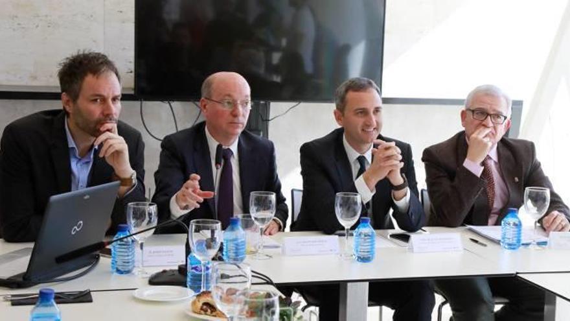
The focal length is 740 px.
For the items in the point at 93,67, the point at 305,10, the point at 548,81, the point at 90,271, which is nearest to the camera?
the point at 90,271

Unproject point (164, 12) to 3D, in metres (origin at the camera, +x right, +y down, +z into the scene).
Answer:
(-0.73, -0.89, 4.47)

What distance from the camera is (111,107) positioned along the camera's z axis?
3.02 metres

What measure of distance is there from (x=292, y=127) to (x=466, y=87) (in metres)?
1.35

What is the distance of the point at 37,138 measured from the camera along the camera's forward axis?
2.94 meters

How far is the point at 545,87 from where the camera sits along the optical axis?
5633 mm

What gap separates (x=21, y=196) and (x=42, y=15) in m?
2.05

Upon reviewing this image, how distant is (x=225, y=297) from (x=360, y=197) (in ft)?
3.80

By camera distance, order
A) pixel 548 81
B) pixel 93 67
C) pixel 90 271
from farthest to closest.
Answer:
pixel 548 81 > pixel 93 67 > pixel 90 271

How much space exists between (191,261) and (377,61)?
10.1 ft

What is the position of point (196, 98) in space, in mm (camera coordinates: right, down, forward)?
(-548, -385, 4582)

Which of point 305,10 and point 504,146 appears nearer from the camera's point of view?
point 504,146

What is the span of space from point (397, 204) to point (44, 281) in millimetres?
1486

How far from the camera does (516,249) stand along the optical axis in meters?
2.87

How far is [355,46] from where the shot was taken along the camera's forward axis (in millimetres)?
4934

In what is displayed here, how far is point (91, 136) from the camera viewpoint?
9.96 feet

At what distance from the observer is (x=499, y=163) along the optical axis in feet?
11.7

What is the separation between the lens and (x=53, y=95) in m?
4.32

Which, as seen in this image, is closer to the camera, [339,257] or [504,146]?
[339,257]

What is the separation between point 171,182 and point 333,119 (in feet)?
7.74

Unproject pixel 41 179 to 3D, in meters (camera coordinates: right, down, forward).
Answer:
(-0.96, 0.08, 2.92)

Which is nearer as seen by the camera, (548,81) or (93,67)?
(93,67)

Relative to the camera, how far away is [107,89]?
300cm
